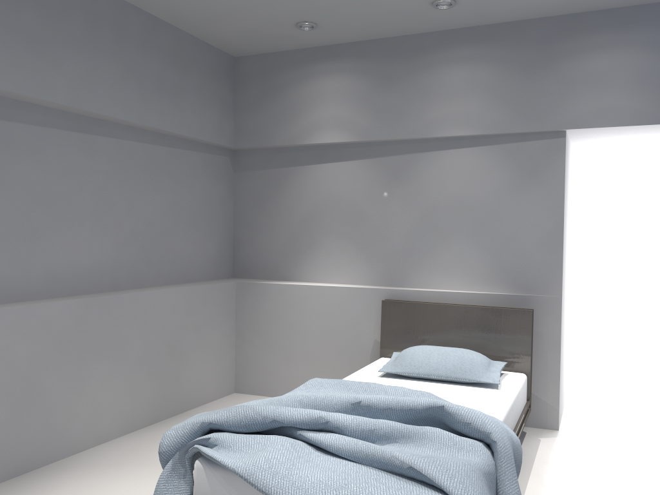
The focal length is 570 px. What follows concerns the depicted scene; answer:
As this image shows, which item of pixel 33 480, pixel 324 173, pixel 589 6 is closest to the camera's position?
pixel 33 480

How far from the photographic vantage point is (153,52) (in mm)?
3854

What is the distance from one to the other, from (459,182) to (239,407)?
2437 millimetres

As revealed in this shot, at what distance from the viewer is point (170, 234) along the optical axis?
4.21 meters

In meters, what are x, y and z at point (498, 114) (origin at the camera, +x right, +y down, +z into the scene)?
(1.15, -0.91, 3.91)

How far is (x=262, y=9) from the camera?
373 centimetres

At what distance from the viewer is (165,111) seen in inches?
157

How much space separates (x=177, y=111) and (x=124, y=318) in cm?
152

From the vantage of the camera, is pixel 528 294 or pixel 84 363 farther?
pixel 528 294

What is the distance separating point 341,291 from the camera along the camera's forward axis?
4299 millimetres

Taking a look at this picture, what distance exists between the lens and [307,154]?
15.1 ft

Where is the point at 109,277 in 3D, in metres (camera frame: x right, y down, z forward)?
(-1.43, 0.19, 3.70)

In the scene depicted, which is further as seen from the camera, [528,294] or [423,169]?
[423,169]

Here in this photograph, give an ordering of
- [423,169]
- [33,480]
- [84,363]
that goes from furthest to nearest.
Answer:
[423,169] → [84,363] → [33,480]

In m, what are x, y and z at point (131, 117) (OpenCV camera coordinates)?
(-1.28, -0.84, 3.68)

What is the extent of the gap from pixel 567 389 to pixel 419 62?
9.57ft

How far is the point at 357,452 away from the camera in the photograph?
212 centimetres

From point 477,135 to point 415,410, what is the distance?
7.40 ft

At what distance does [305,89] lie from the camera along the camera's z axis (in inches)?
177

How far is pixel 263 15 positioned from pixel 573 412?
3586 millimetres

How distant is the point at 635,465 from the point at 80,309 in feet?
10.9

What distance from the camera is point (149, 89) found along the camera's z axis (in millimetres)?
3822

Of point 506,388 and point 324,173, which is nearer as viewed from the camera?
point 506,388
